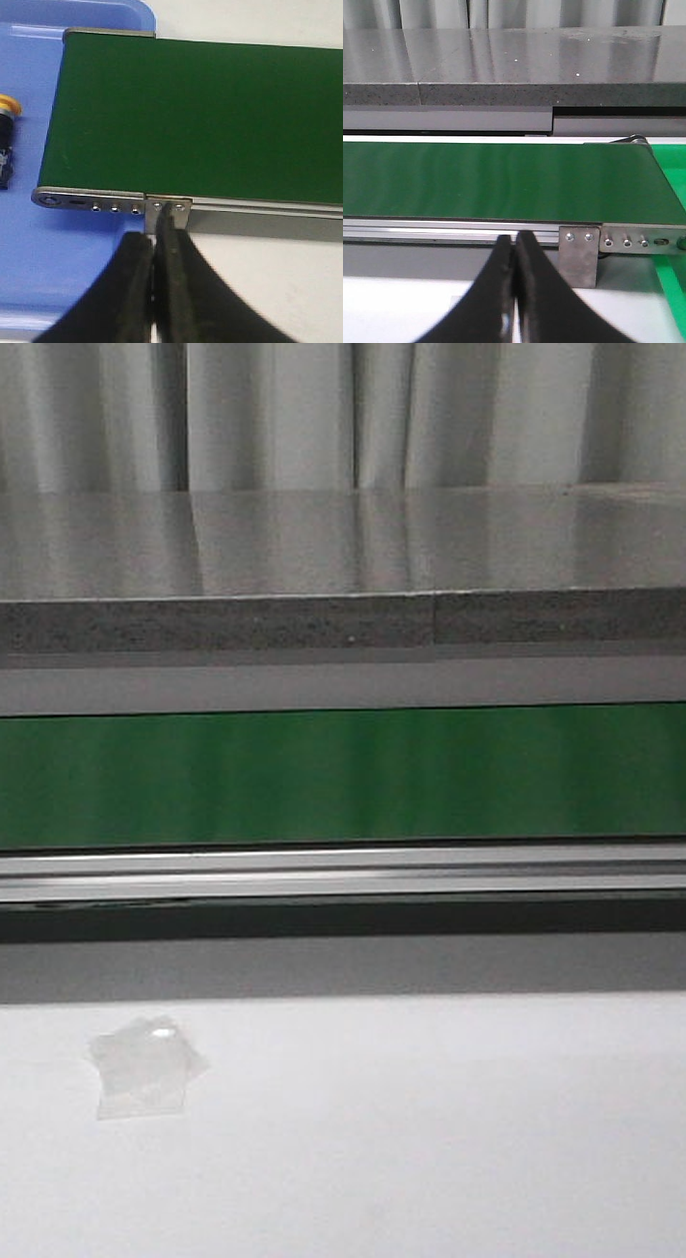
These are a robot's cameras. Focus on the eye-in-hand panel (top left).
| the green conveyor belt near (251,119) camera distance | 373 millimeters |
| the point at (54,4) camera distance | 475 millimeters |
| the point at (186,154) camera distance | 353 millimeters |
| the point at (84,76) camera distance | 381 millimeters |
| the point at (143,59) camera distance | 395 millimeters |
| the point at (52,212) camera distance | 392 millimeters |
